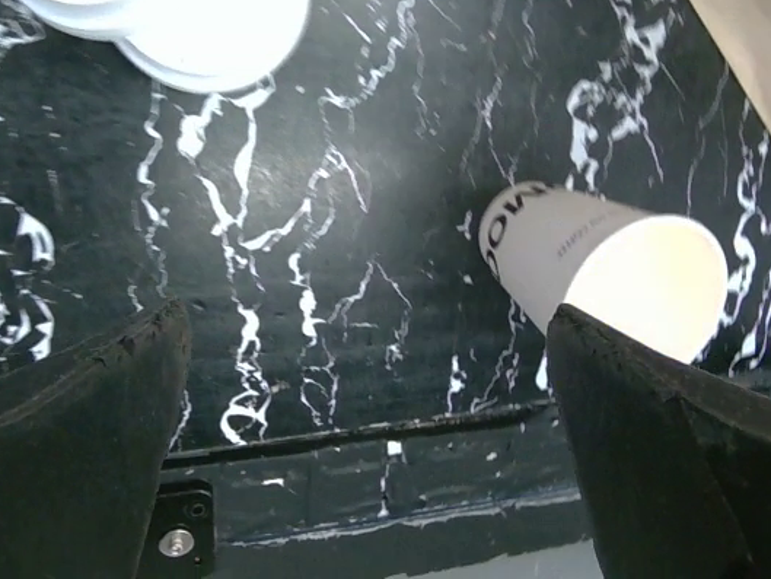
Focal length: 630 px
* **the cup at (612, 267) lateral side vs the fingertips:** right
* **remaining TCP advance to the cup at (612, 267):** 8.3 centimetres
